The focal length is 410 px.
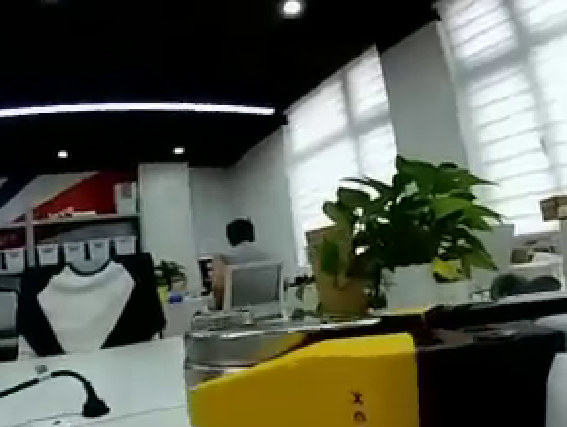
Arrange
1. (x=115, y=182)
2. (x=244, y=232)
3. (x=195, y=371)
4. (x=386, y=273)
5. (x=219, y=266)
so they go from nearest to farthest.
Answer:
(x=195, y=371) < (x=386, y=273) < (x=219, y=266) < (x=244, y=232) < (x=115, y=182)

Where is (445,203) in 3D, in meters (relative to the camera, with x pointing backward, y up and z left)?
(-0.742, 0.024, -0.309)

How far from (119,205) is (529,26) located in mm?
4610

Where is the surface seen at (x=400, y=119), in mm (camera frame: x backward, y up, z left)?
(-2952, 721, -869)

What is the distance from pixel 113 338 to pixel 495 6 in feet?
8.917

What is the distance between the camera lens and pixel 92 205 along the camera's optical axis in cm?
476.8

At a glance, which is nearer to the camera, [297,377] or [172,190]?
[297,377]

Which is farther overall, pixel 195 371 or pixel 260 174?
pixel 260 174

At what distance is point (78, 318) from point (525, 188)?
7.515 ft

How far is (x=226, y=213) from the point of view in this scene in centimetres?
552.2

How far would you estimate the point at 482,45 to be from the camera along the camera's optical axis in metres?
2.279

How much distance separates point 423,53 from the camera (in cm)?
269.1

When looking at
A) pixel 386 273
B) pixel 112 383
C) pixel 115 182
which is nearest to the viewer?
pixel 112 383

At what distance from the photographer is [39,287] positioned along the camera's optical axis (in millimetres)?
1069

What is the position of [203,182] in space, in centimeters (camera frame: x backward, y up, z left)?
(-545.4, 43.2, 107.6)

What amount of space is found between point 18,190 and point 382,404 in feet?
18.330

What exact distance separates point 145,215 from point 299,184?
202.9cm

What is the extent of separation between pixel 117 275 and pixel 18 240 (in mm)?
4180

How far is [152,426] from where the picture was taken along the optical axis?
0.378 m

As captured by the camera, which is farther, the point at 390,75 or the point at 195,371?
the point at 390,75

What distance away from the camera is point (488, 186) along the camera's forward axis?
2327 millimetres

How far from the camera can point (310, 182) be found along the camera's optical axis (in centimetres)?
414.1

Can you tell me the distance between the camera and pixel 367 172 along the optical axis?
3.384 meters
